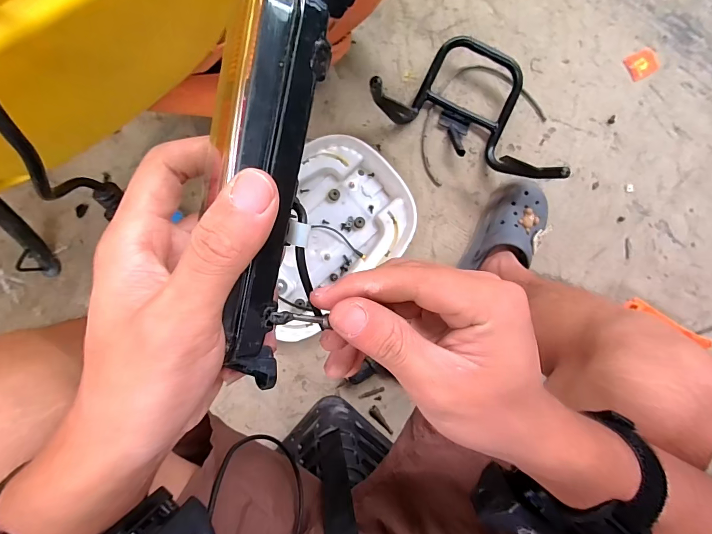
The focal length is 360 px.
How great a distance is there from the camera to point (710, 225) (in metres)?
0.770

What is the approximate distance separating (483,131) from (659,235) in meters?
0.431

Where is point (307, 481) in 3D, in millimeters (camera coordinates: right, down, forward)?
(-59, 263, 447)

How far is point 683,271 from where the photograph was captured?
75.5cm

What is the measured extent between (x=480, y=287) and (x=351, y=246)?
516 millimetres

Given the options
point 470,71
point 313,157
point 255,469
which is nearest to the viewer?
point 255,469

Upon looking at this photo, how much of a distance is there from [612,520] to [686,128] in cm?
91.3

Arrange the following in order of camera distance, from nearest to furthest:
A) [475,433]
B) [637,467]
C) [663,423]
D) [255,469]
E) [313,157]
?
[475,433], [637,467], [663,423], [255,469], [313,157]

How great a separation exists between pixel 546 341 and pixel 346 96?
0.543 m

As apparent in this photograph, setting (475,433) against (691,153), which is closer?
(475,433)

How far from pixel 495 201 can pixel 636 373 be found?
47.5cm

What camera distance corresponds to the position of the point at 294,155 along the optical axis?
138mm

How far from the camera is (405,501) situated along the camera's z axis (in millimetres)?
348

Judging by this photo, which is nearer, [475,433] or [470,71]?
[475,433]

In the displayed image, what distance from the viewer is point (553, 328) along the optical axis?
1.266 feet

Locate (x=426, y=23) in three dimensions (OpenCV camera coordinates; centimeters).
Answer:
(13.5, -46.9, 70.2)

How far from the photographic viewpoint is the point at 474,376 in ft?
0.507

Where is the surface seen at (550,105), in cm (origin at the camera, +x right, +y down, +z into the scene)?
(38.9, -32.4, 73.0)

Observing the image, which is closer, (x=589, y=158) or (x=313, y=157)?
(x=313, y=157)

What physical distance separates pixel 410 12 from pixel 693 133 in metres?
0.650

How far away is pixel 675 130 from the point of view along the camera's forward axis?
771 millimetres

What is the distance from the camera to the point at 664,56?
2.512 ft

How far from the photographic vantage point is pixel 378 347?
0.501 feet
